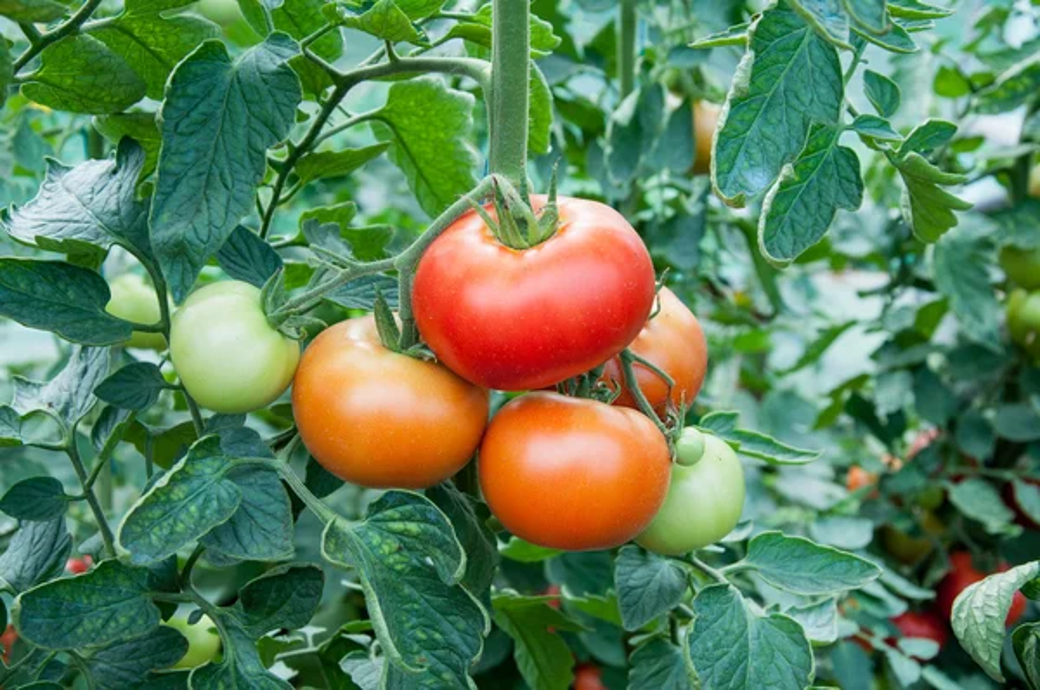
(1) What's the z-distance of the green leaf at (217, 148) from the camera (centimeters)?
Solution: ~54.1 centimetres.
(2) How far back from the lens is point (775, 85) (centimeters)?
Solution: ~52.9 centimetres.
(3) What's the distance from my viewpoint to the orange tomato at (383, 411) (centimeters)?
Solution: ~55.4 centimetres.
